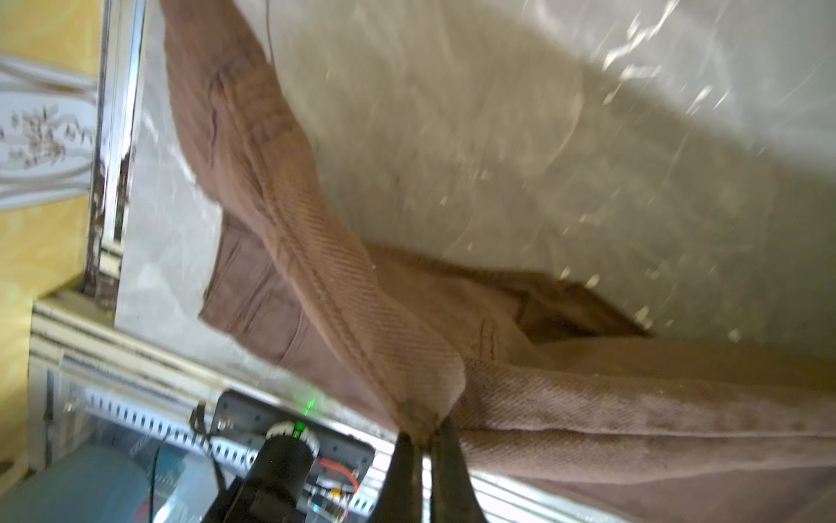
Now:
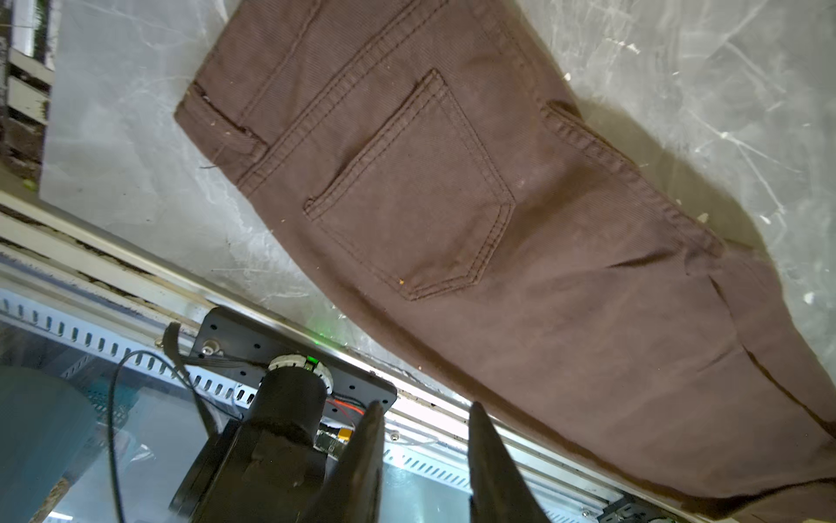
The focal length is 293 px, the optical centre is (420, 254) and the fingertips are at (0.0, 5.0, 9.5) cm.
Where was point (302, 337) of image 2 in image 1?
[292, 408]
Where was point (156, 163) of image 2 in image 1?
[182, 295]
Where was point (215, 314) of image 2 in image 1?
[226, 395]
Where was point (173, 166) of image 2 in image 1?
[192, 296]
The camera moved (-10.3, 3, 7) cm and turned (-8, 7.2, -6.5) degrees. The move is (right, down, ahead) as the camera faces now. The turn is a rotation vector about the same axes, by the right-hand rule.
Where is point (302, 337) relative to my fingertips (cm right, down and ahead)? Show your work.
Match in image 1: (292, 408)
Lens distortion: small
Corrected for the turn = (292, 408) rotated by (8, -7.2, 6.5) degrees = (240, 350)
Shift in x = 240 - 302 = -62 px
Pixels from centre = 240 - 420 = -180 px
Depth = (focal length * move right - pixels from centre * move ahead) / shift = (293 * (-10.3) - (-180) * 7) / (-62) = (-3017.9 - (-1260)) / (-62) = -1757.9 / (-62) = 28.4 cm
Right of the camera: about -11.4 cm
Down from the camera: about 7.5 cm
Offset = (right, down, depth) - fingertips = (-11.4, 7.5, 28.4) - (0.0, 5.0, 9.5) = (-11.4, 2.5, 18.9) cm
Would the fingertips close on that exact spot? no
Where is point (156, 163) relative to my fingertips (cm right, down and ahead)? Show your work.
Match in image 1: (182, 295)
Lens distortion: small, but non-square pixels can throw off triangulation
Estimated depth: about 21.4 cm
Right of the camera: about -19.4 cm
Down from the camera: about -6.3 cm
Offset = (right, down, depth) - fingertips = (-19.4, -6.3, 21.4) - (0.0, 5.0, 9.5) = (-19.4, -11.3, 11.9) cm
Would the fingertips close on that exact spot? no
